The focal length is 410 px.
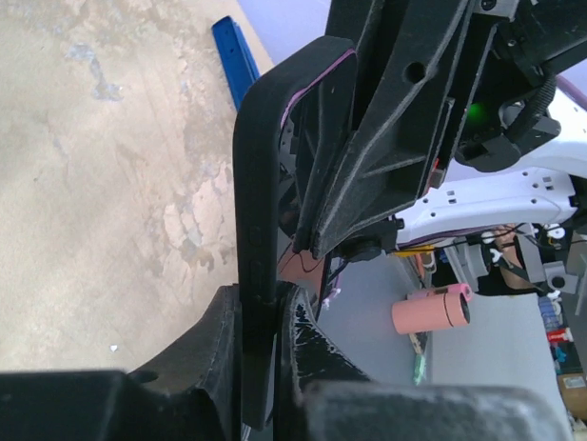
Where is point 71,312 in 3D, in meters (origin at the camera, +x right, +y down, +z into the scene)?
(-0.162, 0.067, 0.292)

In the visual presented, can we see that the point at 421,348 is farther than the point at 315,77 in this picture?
Yes

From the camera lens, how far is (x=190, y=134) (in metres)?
0.456

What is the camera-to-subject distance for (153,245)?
1.218 ft

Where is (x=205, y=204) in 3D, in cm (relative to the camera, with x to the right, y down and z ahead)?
(-9.7, -1.7, 44.6)

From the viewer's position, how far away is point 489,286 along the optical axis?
1523 mm

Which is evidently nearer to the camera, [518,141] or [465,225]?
[518,141]

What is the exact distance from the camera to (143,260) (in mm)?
357

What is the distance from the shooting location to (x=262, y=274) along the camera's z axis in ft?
0.363

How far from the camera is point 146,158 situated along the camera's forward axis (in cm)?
39.3

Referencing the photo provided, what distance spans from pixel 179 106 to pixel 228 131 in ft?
0.272

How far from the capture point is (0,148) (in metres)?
0.280

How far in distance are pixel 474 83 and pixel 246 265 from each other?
5.59 inches

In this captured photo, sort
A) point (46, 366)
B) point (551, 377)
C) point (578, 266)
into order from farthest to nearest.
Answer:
point (551, 377)
point (578, 266)
point (46, 366)

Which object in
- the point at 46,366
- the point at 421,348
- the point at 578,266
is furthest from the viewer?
the point at 421,348

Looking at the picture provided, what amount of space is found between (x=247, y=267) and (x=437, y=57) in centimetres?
11.0

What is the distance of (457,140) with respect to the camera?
19.9cm

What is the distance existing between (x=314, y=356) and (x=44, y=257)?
271 mm

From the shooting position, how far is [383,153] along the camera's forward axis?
0.178 m

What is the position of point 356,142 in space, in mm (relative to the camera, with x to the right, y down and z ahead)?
(24, -30, 156)

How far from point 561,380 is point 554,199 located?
2.714m

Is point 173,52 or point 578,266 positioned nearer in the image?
point 173,52

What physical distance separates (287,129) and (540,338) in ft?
10.150
